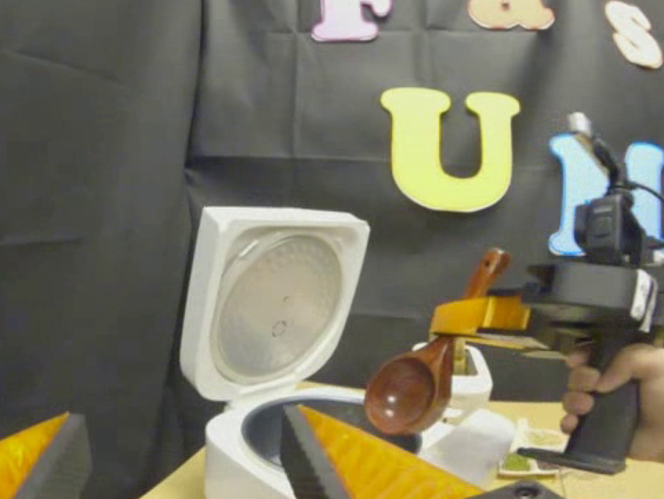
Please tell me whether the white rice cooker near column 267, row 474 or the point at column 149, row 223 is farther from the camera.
That would be the point at column 149, row 223.
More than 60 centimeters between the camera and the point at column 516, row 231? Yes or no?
Yes
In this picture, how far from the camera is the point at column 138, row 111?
Depth: 96.6 centimeters.
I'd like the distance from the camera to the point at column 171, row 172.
Close to 111.1 centimeters.
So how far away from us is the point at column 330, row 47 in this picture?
Around 113.5 centimeters.
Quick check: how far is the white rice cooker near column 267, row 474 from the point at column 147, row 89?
Around 102.1 centimeters, point to point.
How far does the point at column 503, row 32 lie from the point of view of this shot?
104.1 centimeters or so.
